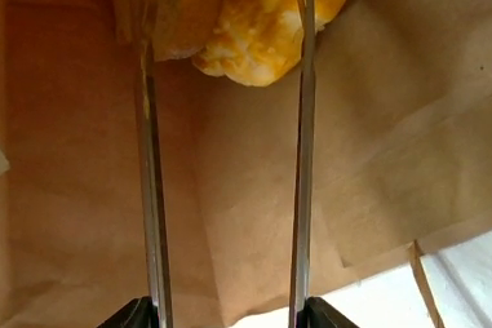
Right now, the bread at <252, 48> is fifteen centimetres from the gripper tips.
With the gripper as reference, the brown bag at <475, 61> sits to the right.
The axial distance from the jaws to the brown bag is nine centimetres.
